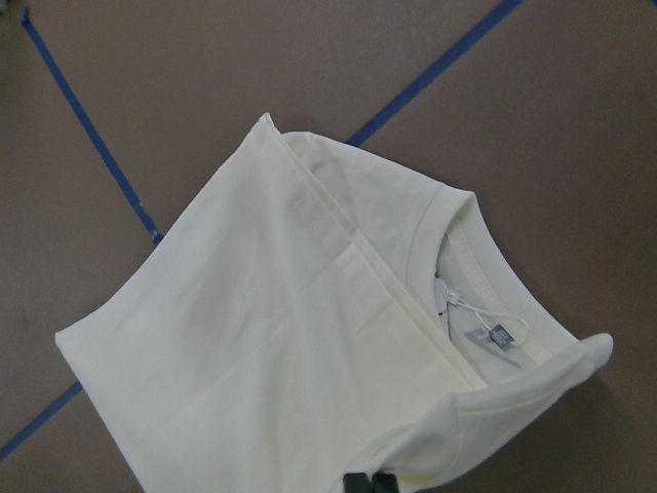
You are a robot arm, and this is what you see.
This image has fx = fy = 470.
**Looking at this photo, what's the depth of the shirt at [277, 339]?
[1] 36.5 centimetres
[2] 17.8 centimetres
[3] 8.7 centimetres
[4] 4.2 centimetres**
[1]

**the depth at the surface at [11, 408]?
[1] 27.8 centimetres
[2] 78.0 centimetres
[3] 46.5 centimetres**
[3]

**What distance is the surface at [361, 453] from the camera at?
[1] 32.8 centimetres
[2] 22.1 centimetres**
[1]

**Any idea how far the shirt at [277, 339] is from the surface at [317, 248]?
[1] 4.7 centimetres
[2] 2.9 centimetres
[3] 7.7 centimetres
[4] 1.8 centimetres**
[3]

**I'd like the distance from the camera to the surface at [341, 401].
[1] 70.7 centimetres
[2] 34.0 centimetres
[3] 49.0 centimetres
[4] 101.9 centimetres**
[2]

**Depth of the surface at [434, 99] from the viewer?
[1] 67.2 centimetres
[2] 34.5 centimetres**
[2]

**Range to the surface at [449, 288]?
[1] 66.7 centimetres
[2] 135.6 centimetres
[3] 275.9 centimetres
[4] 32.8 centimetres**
[4]

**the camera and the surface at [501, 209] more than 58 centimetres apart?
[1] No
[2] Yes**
[1]

